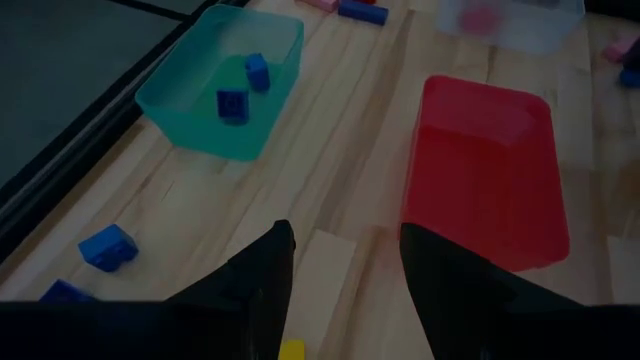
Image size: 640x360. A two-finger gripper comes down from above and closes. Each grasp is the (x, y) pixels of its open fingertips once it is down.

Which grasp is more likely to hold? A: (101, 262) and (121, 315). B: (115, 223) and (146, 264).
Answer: B

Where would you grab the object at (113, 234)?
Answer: [[72, 266], [158, 240]]

